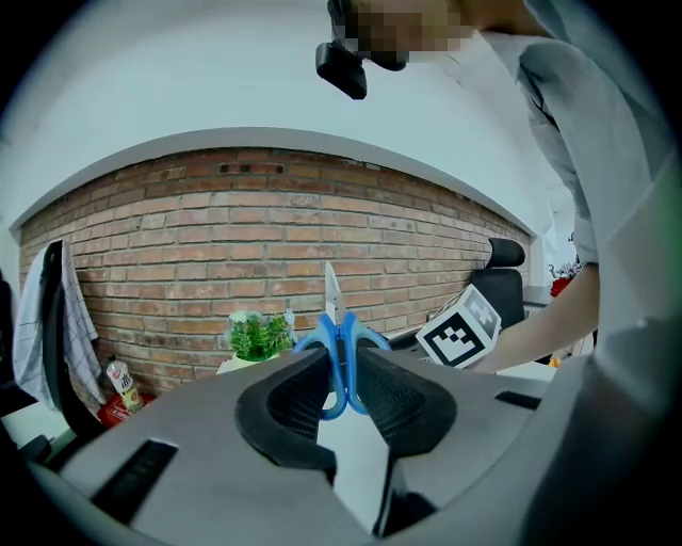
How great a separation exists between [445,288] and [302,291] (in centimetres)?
74.4

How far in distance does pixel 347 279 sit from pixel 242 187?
49.8 cm

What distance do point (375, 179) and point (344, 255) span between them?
0.363 meters

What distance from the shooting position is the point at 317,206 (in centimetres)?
54.8

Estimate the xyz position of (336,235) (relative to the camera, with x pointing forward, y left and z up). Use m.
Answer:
(0.571, 0.012, 0.133)

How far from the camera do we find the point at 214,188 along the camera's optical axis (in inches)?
17.12

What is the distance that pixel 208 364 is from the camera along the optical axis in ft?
1.402

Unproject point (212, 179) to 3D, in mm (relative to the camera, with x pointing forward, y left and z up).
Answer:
(430, 442, 322)

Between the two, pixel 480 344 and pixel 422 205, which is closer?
pixel 480 344

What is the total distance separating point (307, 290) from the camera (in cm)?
53.9

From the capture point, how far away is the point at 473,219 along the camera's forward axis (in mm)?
898

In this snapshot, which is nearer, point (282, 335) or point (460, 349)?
point (460, 349)

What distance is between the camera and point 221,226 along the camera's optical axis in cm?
44.9

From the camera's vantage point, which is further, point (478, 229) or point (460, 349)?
point (478, 229)

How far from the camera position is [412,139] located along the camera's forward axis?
0.510 meters

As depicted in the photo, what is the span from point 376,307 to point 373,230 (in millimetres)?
307

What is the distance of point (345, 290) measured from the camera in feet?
1.914

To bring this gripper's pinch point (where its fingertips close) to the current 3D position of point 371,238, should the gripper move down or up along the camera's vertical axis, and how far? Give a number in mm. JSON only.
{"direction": "up", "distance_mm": 185}

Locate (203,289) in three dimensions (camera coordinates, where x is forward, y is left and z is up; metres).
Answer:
(0.431, 0.444, -0.057)

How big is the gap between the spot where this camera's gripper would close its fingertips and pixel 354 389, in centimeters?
3.3

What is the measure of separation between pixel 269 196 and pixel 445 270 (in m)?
0.895

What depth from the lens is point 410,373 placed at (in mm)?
70

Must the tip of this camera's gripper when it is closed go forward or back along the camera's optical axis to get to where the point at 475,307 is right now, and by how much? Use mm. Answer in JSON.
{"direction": "forward", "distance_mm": 42}

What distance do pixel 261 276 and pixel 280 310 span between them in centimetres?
12.9

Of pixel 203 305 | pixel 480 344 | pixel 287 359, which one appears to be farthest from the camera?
pixel 203 305

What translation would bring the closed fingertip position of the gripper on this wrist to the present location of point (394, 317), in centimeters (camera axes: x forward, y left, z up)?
(54.9, -22.9, -14.2)

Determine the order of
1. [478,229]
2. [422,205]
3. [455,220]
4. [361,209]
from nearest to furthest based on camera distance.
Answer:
[361,209]
[422,205]
[455,220]
[478,229]
